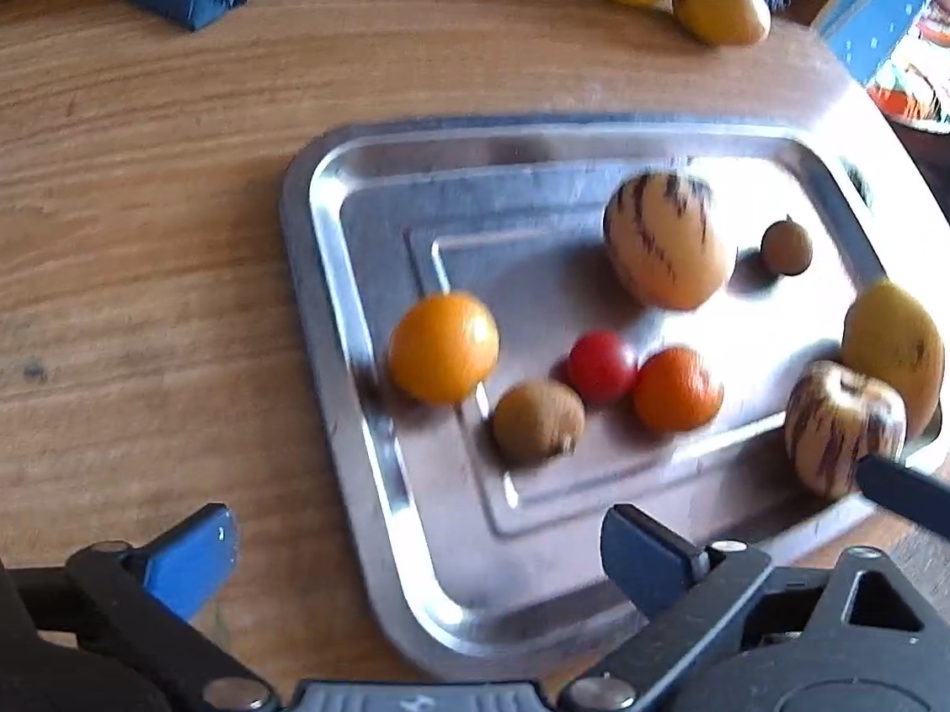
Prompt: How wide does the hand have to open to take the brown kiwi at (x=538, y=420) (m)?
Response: About 0.030 m across.

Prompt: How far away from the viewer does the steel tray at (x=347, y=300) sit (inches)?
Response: 8.4 in.

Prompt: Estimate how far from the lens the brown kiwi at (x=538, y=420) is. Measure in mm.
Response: Maybe 190 mm.

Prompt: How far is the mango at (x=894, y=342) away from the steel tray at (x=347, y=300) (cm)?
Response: My estimate is 22.7 cm.

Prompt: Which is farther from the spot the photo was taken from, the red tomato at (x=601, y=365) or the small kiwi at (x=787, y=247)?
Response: The small kiwi lies farther out.

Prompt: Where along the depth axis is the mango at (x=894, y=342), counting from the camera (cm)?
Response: About 20.8 cm from the camera.

